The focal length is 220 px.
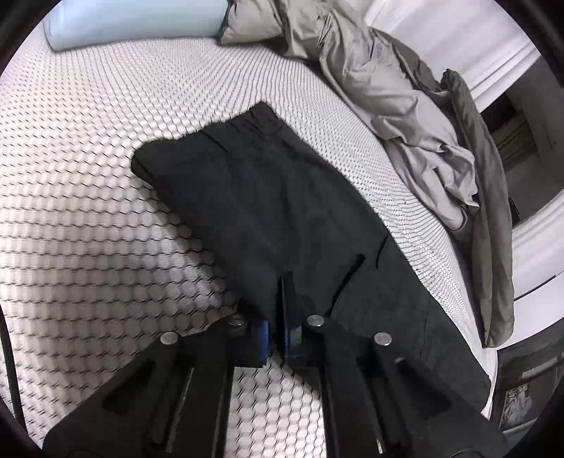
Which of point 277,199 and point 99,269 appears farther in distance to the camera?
point 277,199

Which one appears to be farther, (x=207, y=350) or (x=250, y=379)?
(x=250, y=379)

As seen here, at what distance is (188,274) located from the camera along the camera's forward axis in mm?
130

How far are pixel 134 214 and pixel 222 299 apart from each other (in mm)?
83

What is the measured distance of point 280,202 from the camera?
176 millimetres

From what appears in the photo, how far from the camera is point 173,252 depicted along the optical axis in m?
0.13

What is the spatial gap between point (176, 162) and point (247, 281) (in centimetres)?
9.3

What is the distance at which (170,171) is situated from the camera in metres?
0.13

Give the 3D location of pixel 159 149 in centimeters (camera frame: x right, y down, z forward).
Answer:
(-8.4, -5.6, 13.1)

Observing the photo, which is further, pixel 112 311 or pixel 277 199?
pixel 277 199

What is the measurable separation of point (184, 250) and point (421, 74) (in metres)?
0.86

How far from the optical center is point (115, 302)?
0.10 meters

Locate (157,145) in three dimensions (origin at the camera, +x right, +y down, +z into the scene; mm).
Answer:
(-87, -60, 132)

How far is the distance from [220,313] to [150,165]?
0.11 m

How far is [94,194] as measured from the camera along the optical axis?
10.8 cm

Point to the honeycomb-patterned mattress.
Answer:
(88,211)

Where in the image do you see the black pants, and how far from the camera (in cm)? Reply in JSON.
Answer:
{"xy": [275, 197], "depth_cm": 17.5}

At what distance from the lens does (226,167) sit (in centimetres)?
15.7

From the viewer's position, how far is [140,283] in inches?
4.30
